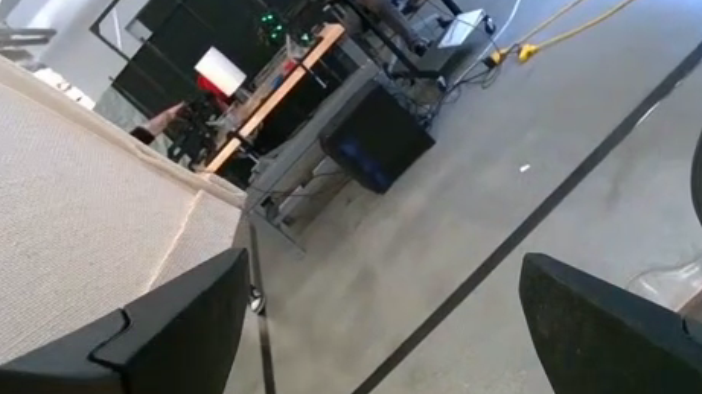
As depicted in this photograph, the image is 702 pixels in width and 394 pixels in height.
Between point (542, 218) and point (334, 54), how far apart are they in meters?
1.62

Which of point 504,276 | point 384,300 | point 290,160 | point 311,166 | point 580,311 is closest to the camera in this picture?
point 580,311

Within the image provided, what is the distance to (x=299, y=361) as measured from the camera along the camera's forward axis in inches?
93.75

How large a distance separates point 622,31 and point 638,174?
93.2cm

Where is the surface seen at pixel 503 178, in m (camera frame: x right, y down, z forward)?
(0.663, -0.081, 2.172)

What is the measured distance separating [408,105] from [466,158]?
61.9cm

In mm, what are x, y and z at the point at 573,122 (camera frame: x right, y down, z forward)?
(931, -314, 2081)

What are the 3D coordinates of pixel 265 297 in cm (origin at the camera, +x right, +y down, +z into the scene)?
(-54.0, 63.2, 310.7)

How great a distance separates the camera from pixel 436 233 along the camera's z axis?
226.0cm

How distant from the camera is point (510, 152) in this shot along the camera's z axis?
2251 millimetres

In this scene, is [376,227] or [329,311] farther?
[376,227]

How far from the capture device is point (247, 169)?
9.904ft

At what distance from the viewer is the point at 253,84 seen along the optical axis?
9.577 ft

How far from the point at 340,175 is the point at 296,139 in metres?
0.65

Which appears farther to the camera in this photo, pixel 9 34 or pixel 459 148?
pixel 9 34

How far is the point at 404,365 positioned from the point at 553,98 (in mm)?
1378

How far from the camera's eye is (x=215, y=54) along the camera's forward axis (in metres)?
2.72

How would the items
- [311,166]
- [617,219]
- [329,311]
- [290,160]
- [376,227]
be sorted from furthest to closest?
[311,166], [290,160], [376,227], [329,311], [617,219]

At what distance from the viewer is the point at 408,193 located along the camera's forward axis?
266.8 centimetres

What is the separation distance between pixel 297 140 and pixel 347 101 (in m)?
0.39

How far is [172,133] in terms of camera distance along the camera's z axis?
3.07 metres

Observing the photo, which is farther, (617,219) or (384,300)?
(384,300)

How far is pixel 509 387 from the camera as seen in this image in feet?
4.89
